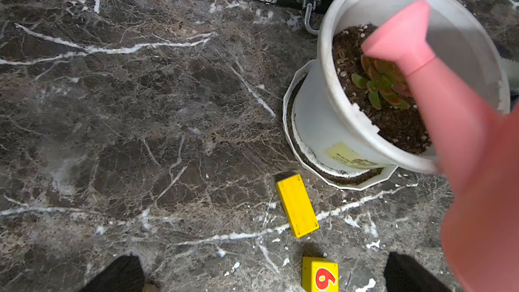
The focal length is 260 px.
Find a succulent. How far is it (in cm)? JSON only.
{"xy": [384, 84], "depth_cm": 23.6}
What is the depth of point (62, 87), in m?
0.294
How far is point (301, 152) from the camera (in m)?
0.314
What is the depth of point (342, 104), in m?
0.183
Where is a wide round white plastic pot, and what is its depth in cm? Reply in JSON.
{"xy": [343, 145], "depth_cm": 23.3}
